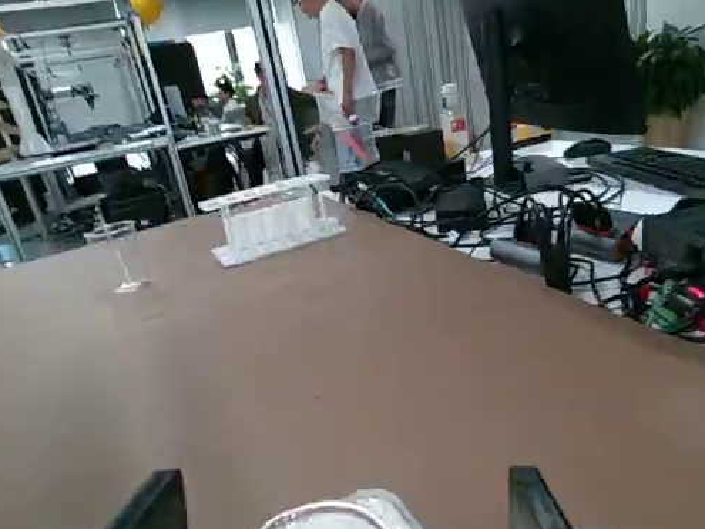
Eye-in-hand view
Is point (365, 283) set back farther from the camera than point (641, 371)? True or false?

true

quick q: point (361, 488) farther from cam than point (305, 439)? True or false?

false

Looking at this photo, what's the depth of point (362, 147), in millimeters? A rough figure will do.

Close to 1303 mm.

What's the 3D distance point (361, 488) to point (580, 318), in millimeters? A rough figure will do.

I get 289 mm.

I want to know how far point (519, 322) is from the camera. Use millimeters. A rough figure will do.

About 544 mm from the camera.

